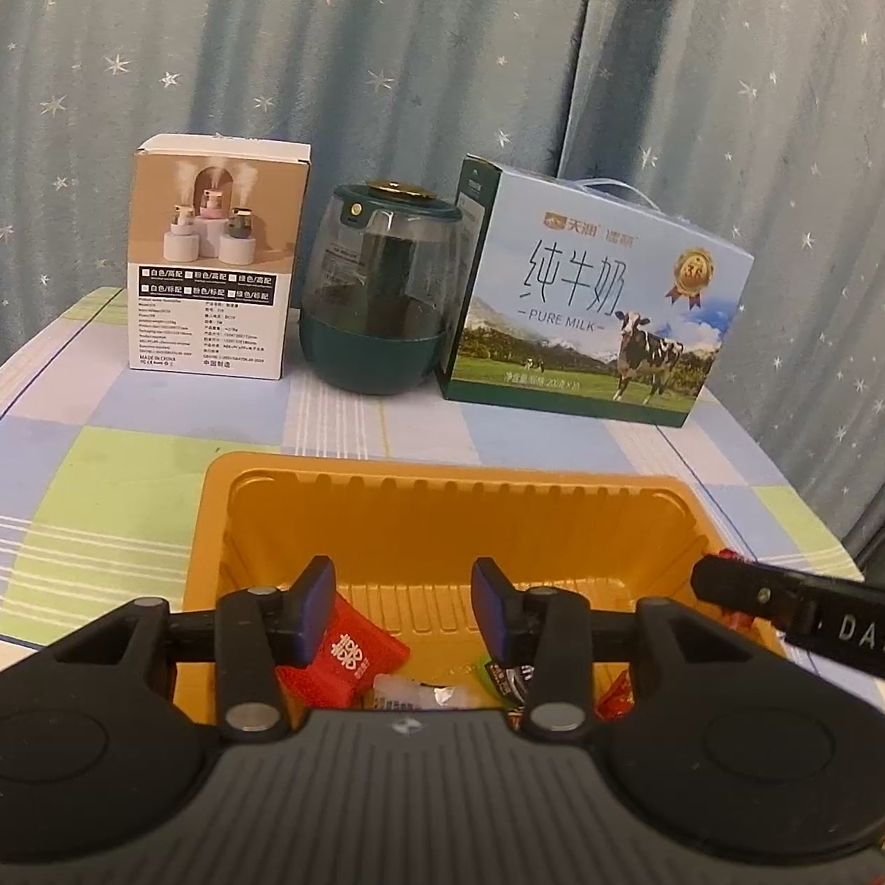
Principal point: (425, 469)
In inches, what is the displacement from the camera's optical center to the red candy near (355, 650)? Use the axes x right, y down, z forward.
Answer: (-0.9, 3.5, 8.3)
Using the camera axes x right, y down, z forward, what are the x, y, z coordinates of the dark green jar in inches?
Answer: (-0.7, -4.9, 15.1)
